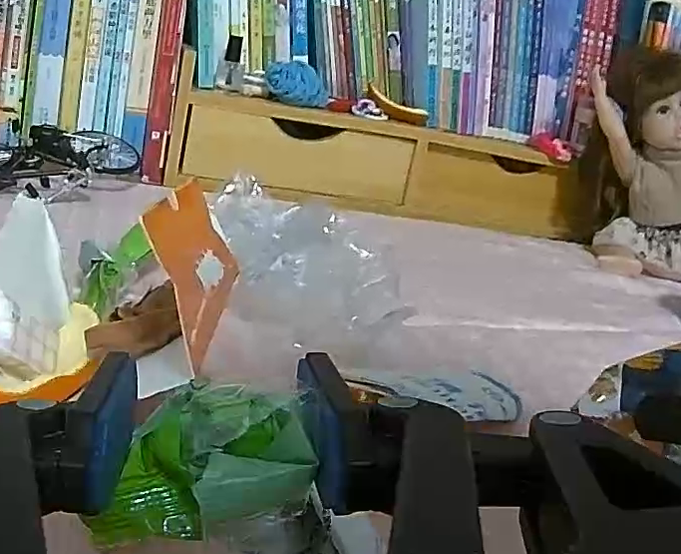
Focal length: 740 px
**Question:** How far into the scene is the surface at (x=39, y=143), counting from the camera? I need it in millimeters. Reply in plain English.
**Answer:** About 640 millimetres.

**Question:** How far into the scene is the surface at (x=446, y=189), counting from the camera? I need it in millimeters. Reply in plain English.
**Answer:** About 794 millimetres.

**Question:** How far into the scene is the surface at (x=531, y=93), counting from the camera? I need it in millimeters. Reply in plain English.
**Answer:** About 826 millimetres.

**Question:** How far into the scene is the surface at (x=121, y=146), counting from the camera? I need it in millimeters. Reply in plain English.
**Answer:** About 678 millimetres.

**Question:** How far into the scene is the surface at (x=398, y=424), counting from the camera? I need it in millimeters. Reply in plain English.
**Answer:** About 106 millimetres.

